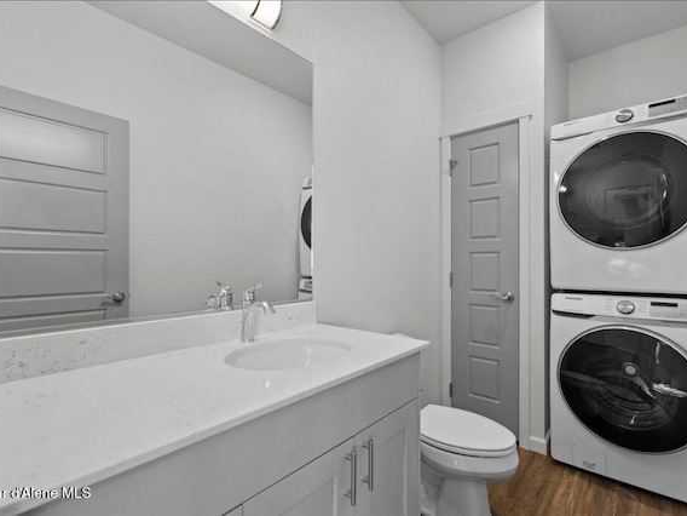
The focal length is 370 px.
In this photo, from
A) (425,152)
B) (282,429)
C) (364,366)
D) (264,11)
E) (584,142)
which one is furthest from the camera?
(425,152)

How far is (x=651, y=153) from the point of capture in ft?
5.85

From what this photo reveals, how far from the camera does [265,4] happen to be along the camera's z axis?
4.72ft

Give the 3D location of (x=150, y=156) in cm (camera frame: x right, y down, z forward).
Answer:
(-61, -32, 119)

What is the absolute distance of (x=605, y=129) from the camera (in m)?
1.91

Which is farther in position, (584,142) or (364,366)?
(584,142)

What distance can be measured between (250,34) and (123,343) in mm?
1184

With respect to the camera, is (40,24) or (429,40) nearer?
(40,24)

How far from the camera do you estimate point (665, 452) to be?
5.52ft

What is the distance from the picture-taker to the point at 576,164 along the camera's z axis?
6.54 feet

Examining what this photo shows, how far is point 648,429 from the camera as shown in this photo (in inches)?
67.2

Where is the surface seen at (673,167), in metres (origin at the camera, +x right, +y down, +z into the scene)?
(1.55, -0.42, 1.73)

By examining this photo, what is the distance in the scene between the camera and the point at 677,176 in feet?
5.62

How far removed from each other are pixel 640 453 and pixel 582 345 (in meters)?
0.54

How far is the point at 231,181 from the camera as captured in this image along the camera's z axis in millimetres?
1410

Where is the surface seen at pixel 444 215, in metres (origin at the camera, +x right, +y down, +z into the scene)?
(0.71, -0.30, 2.60)

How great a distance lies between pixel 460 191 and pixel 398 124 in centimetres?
66

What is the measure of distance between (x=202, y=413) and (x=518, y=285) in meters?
2.05

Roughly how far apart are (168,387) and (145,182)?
65cm

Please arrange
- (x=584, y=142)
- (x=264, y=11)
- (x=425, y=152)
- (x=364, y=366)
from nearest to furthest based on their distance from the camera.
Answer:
(x=364, y=366)
(x=264, y=11)
(x=584, y=142)
(x=425, y=152)

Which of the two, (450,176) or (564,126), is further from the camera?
(450,176)

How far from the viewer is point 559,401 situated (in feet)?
6.52

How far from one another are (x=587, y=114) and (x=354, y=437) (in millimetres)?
2928
